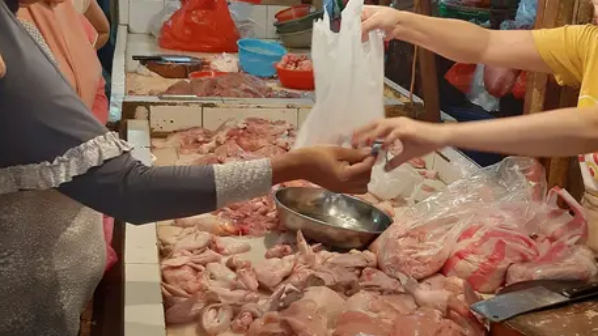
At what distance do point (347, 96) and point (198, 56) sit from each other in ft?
15.3

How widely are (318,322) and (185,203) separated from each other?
24.7 inches

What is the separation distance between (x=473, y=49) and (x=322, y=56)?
2.90 feet

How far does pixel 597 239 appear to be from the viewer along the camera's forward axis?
2.91 meters

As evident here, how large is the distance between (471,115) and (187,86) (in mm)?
2858

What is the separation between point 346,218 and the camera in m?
3.61

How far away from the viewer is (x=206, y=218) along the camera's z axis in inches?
140

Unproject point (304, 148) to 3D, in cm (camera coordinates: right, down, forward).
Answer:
(2, -7, 259)

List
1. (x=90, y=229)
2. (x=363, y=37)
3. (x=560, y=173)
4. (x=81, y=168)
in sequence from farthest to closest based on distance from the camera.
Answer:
(x=560, y=173)
(x=363, y=37)
(x=90, y=229)
(x=81, y=168)

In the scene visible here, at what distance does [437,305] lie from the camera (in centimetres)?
266

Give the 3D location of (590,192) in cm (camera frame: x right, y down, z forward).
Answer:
(121, 10, 303)

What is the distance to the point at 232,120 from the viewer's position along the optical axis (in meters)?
5.08

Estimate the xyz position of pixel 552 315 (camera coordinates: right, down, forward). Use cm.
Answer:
(87, 51, 249)

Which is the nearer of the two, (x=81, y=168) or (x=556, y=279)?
(x=81, y=168)

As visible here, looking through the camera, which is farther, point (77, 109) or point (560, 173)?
point (560, 173)

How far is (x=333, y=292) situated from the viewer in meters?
2.76

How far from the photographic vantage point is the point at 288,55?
251 inches

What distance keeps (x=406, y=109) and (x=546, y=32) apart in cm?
218

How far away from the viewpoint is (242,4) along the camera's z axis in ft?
28.4

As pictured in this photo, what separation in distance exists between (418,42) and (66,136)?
178 cm

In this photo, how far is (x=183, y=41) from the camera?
25.1 ft

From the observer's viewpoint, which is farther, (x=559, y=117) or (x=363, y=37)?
(x=363, y=37)

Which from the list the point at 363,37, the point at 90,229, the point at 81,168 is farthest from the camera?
the point at 363,37
